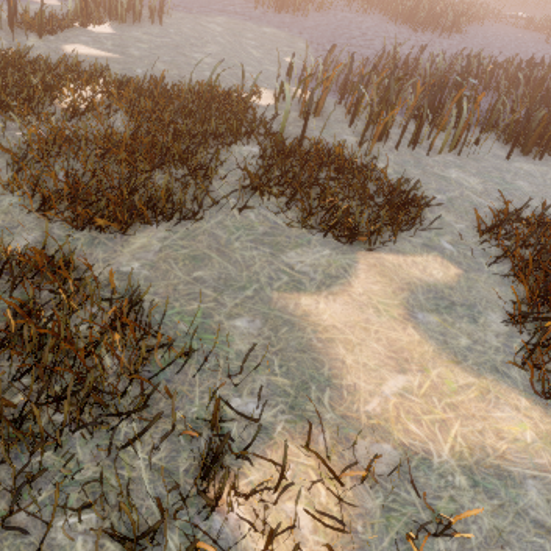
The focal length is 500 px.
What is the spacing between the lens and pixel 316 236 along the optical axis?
6.14 metres

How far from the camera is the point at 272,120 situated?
9.19m

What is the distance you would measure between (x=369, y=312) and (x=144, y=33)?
36.5 feet

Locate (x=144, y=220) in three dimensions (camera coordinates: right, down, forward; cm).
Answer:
(-149, -62, 546)

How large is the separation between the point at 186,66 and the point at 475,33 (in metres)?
21.9

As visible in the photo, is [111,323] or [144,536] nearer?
[144,536]

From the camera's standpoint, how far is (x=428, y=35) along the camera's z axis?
23611mm

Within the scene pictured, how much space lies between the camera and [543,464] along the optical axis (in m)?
4.22

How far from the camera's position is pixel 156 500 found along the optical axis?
292cm

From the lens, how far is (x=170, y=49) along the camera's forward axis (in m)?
12.0

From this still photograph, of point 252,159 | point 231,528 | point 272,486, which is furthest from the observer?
point 252,159

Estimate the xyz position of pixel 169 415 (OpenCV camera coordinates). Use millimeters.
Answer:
(-790, 1015, 3663)

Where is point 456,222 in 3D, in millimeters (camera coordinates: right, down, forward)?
(2512, -780, 7382)

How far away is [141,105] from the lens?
8109 millimetres

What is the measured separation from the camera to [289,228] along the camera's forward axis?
6.14 m

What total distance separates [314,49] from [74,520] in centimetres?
1760

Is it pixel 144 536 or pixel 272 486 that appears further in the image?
pixel 272 486

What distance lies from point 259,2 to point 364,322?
63.2 feet

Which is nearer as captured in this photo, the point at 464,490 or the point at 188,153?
the point at 464,490

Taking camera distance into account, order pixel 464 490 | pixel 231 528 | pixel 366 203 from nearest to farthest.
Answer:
pixel 231 528 < pixel 464 490 < pixel 366 203

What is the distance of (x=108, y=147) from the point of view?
6.54 m

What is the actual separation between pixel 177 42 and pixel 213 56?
1.18 metres

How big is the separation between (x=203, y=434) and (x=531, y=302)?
13.9 feet
